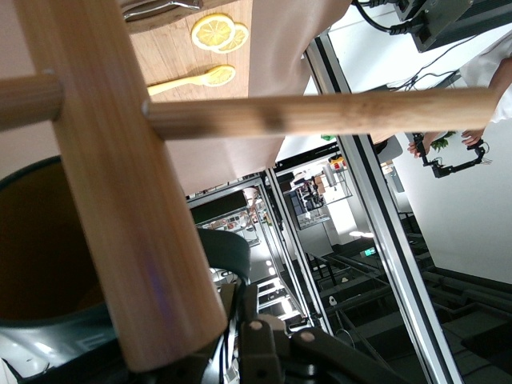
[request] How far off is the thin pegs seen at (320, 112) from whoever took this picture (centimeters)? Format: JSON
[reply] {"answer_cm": 7}
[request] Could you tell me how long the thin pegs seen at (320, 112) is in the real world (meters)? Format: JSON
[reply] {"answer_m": 0.08}
